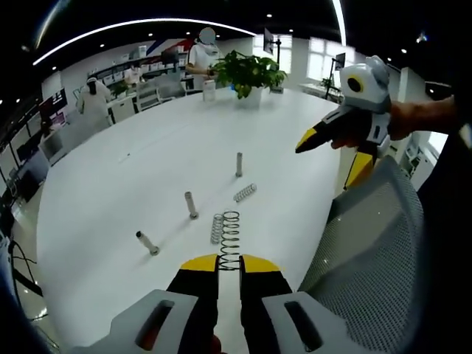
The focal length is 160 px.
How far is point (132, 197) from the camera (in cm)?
30.7
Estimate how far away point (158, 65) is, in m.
3.694
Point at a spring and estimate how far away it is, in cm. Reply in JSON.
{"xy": [229, 237], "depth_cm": 24.5}
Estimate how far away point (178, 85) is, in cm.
195.9
